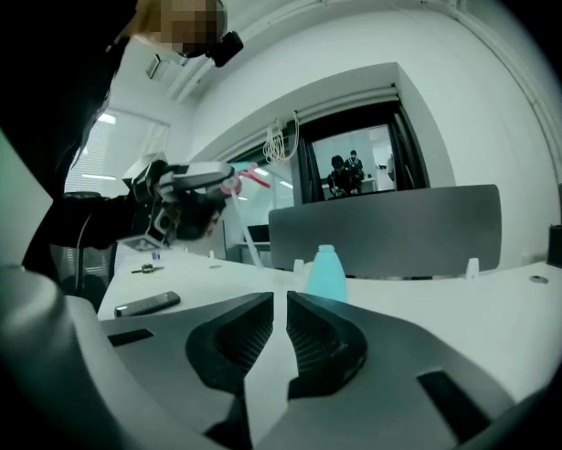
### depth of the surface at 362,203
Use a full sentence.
In this image, the depth of the surface at 362,203 is roughly 35.8 cm.

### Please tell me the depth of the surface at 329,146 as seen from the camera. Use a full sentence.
Looking through the camera, the surface at 329,146 is about 110.7 cm away.

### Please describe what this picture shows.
The picture shows a wide-angle view from a gripper over a white table with a bottle and a dark handheld object on it, while a person in dark clothing stands at the left near another mechanical device and a grey divider stands behind the table.

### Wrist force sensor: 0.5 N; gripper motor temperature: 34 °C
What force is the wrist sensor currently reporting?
The wrist force sensor is reporting 0.5 N.

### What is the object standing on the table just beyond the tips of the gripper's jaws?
A light blue bottle

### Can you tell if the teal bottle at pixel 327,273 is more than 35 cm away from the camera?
Nope.

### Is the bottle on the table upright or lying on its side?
The bottle is standing upright.

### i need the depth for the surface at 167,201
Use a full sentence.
The camera sees the surface at 167,201 at a depth of 16.2 cm.

